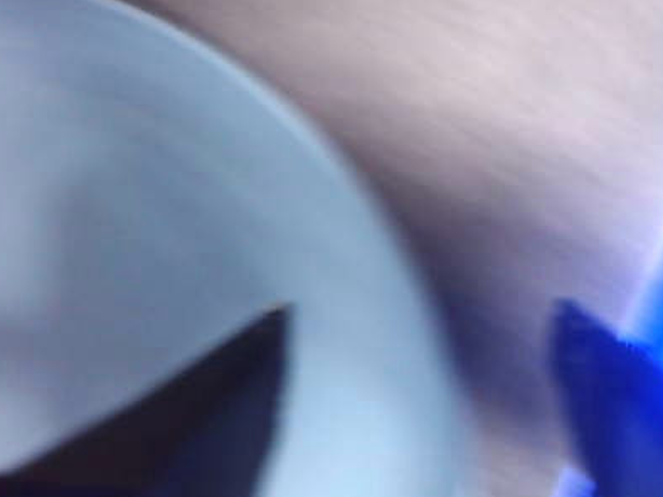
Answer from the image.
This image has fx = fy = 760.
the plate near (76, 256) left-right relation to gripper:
left
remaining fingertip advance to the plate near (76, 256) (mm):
34
